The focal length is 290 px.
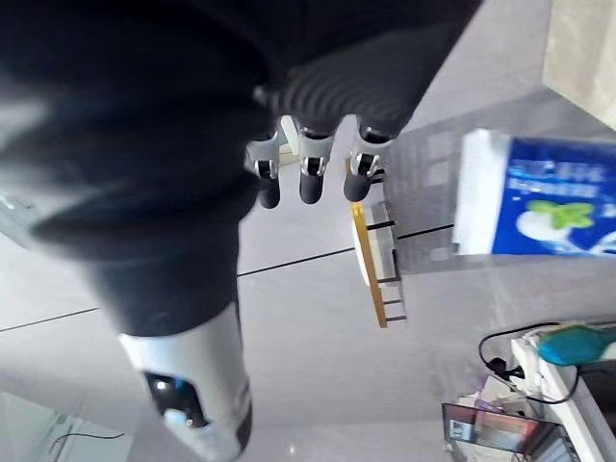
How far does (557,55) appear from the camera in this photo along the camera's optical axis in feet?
0.95

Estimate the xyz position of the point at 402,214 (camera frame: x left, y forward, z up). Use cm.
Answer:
(-17.6, 49.7, 4.7)

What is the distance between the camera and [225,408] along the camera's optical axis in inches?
3.21

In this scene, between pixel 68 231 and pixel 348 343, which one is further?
pixel 348 343

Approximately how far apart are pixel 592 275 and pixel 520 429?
1.275 ft

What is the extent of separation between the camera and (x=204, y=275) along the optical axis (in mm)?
63

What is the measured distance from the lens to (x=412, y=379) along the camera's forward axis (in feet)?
3.15

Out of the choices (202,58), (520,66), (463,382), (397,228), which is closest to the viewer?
(202,58)

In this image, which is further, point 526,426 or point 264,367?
point 264,367

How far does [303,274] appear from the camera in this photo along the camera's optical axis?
2.086 feet

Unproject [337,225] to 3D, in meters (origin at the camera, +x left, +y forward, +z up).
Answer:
(-0.068, 0.527, 0.029)

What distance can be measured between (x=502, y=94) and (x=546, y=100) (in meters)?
0.05

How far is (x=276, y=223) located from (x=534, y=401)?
70.1 centimetres

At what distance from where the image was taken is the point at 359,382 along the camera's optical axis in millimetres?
1002

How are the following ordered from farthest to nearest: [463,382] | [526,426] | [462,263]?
[463,382] → [526,426] → [462,263]

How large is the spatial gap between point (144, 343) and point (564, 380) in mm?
809

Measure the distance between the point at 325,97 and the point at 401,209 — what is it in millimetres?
451

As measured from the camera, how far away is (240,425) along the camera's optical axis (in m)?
0.09

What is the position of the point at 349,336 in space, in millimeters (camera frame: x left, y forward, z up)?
(-138, 800, -262)

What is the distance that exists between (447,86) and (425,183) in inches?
5.53

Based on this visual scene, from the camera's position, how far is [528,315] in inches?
26.92

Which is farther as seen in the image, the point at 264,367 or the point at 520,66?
the point at 264,367

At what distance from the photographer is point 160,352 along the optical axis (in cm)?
6.6
